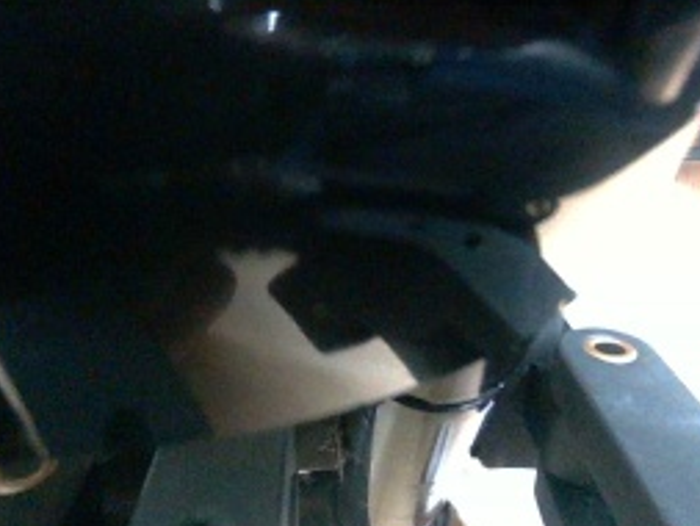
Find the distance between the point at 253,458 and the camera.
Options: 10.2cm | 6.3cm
6.3cm
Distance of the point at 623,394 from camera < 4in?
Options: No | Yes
Yes
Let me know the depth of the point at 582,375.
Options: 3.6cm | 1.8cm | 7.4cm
7.4cm
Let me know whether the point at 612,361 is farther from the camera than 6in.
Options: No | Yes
No
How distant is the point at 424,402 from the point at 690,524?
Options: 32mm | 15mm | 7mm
32mm
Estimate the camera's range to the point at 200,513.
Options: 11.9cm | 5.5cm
5.5cm
